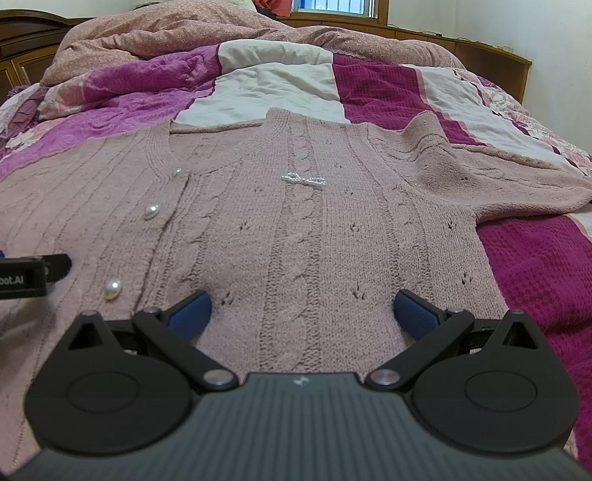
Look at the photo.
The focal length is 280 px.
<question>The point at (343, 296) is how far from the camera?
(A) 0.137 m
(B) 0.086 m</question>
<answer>A</answer>
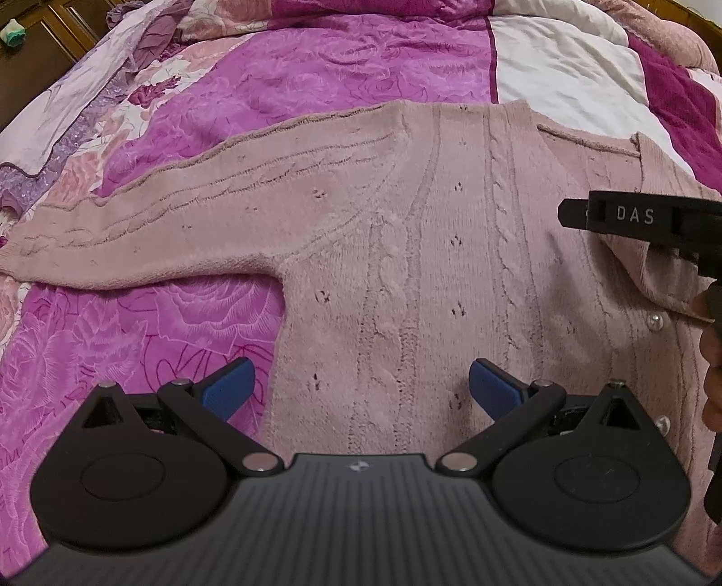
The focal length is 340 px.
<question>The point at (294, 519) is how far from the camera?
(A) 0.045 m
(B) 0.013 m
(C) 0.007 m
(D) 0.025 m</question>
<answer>A</answer>
